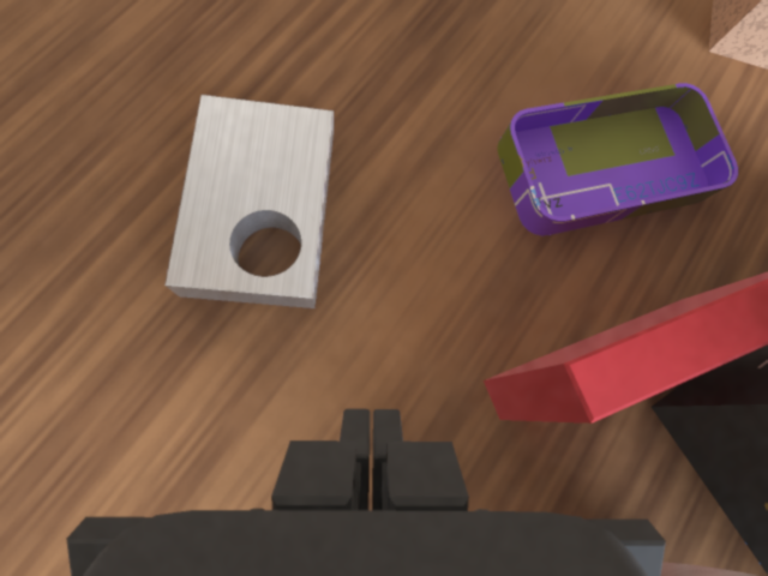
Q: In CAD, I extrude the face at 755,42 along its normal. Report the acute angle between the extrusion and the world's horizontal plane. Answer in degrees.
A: 0
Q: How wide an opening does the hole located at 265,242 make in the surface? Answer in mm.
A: 23
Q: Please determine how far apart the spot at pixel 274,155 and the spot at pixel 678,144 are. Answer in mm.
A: 165
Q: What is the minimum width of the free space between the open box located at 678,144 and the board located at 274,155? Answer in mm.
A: 65
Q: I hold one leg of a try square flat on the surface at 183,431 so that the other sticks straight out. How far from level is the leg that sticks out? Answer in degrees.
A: 90
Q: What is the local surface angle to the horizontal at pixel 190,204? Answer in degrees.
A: 0
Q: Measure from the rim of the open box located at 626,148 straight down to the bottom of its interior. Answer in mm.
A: 13
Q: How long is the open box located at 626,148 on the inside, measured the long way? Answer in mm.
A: 82
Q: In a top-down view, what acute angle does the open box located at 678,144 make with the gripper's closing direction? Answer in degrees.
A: 15
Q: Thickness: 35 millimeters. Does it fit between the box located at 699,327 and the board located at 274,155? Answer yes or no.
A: Yes
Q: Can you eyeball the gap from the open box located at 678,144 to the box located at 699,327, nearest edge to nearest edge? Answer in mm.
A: 36
